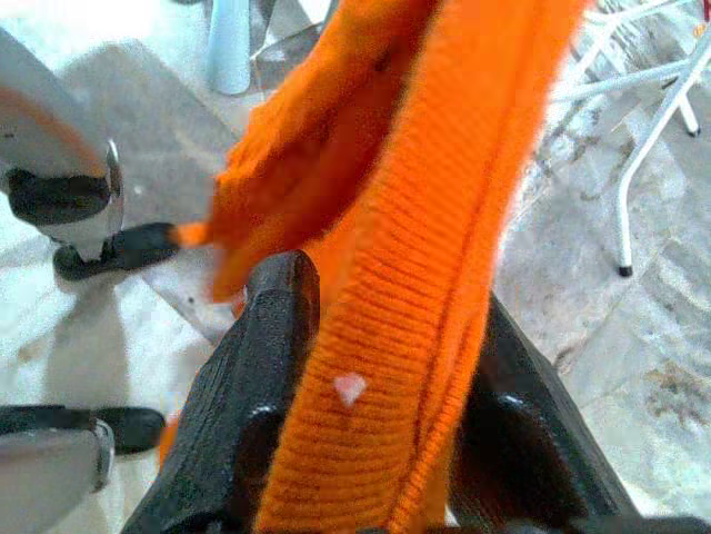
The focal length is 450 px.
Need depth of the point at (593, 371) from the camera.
Roughly 37.0 inches from the viewpoint.
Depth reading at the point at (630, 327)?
39.0 inches or so.
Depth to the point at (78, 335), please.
26.4 inches or so.
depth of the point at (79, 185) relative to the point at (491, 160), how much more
Approximately 12.9 inches.
